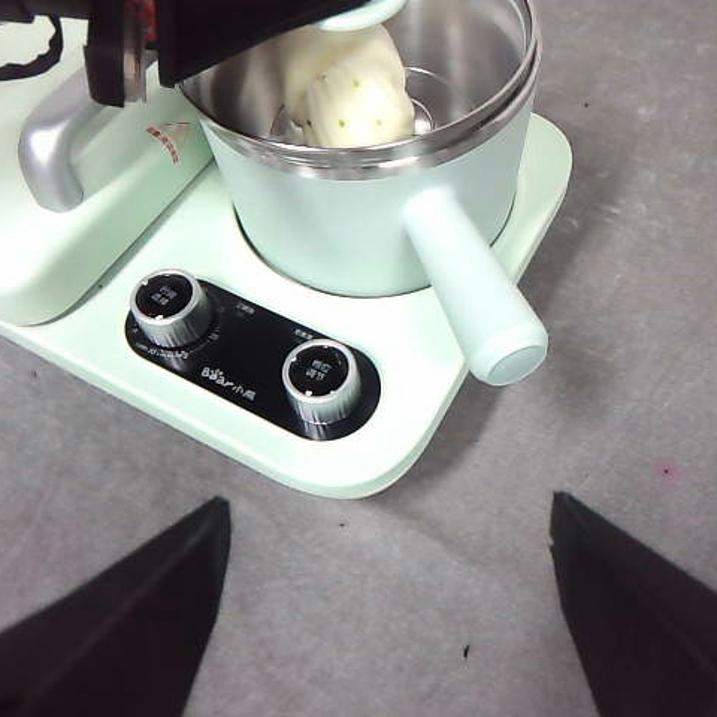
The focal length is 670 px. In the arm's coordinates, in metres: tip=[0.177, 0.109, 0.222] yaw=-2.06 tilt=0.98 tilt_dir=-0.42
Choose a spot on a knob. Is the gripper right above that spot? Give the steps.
Knob: pixel (320, 369)
Where the gripper would land: (437, 697)
Offset right in the picture ≈ -0.043 m
Offset up in the picture ≈ 0.117 m
Picture right, in the arm's axes = (cos(yaw), sin(yaw)) = (cos(-2.06), sin(-2.06)) = (-0.470, -0.883)
Picture up, in the arm's axes = (-sin(yaw), cos(yaw)) = (0.883, -0.470)
Move = offset right × picture right + offset up × picture up = -0.043 × (-0.470, -0.883) + 0.117 × (0.883, -0.470) = (0.124, -0.017) m
Goal = tip + move = (0.177, 0.109) + (0.124, -0.017) = (0.301, 0.092) m
Length of the move = √(0.124² + (-0.017)²) = 0.125 m
Lined up (within 0.02 m)? 0.125 ≥ 0.02, so no
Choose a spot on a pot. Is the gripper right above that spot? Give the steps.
Pot: pixel (396, 217)
Where the gripper would land: (437, 697)
Offset right in the picture ≈ -0.006 m
Offset up in the picture ≈ 0.166 m
Picture right, in the arm's axes = (cos(yaw), sin(yaw)) = (cos(-2.06), sin(-2.06)) = (-0.470, -0.883)
Picture up, in the arm's axes = (-sin(yaw), cos(yaw)) = (0.883, -0.470)
Move = offset right × picture right + offset up × picture up = -0.006 × (-0.470, -0.883) + 0.166 × (0.883, -0.470) = (0.149, -0.073) m
Goal = tip + move = (0.177, 0.109) + (0.149, -0.073) = (0.326, 0.036) m
Length of the move = √(0.149² + (-0.073)²) = 0.166 m
Lined up (within 0.02 m)? 0.166 ≥ 0.02, so no
